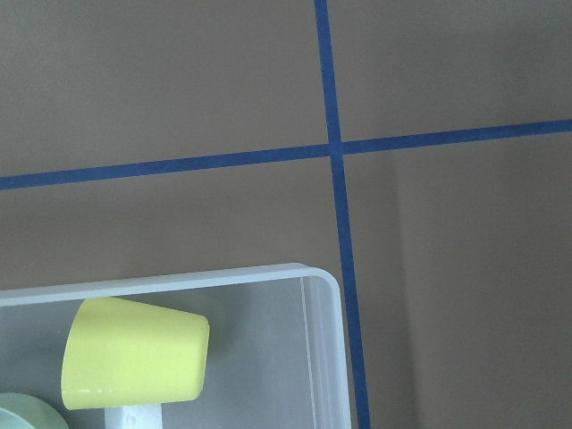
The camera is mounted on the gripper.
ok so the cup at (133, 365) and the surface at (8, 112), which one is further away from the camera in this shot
surface at (8, 112)

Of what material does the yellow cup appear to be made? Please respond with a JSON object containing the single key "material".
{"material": "plastic"}

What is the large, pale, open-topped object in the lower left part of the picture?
A plastic bin

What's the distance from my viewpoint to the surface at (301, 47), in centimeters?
32.7

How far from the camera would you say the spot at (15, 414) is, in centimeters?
30.0

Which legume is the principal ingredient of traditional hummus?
Chickpeas

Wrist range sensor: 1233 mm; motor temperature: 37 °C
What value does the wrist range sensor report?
The wrist range sensor reports 1233 mm.

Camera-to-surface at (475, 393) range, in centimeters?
33.4

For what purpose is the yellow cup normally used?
A cup is normally used for holding a drink.

